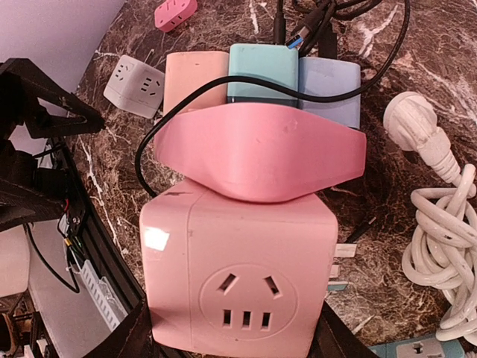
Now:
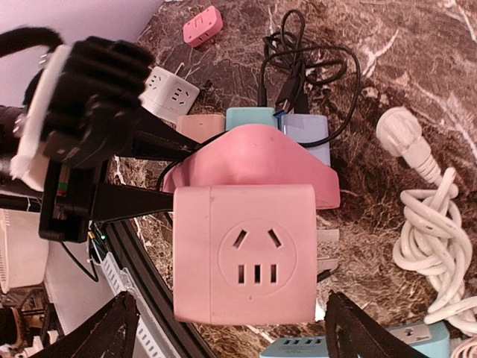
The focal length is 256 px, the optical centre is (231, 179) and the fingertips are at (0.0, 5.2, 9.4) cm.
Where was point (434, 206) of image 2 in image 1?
[452, 211]
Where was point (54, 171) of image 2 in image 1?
out of view
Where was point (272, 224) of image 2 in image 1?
[270, 271]
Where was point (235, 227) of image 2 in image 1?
[222, 271]
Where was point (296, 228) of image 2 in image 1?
[301, 277]
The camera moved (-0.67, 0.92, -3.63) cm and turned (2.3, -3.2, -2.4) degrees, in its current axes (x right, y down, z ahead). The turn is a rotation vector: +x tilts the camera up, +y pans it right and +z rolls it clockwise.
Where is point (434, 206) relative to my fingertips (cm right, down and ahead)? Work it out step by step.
In image 1: (452, 211)
Lens distortion: too large to triangulate
Depth by eye ≈ 13.7 cm
Right of the camera ≈ 14.0 cm
Down from the camera ≈ 1.9 cm
From the fingertips = (right, down, depth) − fingertips = (14.0, 1.9, 13.7) − (0.0, 5.2, 9.4) = (14.0, -3.3, 4.3) cm
Between the fingers? no
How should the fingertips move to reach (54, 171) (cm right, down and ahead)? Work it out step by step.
In image 1: out of view, so can't triangulate
Depth by eye ≈ 11.1 cm
Right of the camera ≈ -9.2 cm
Down from the camera ≈ -0.4 cm
From the fingertips = (right, down, depth) − fingertips = (-9.2, -0.4, 11.1) − (0.0, 5.2, 9.4) = (-9.2, -5.6, 1.7) cm
Between the fingers? no
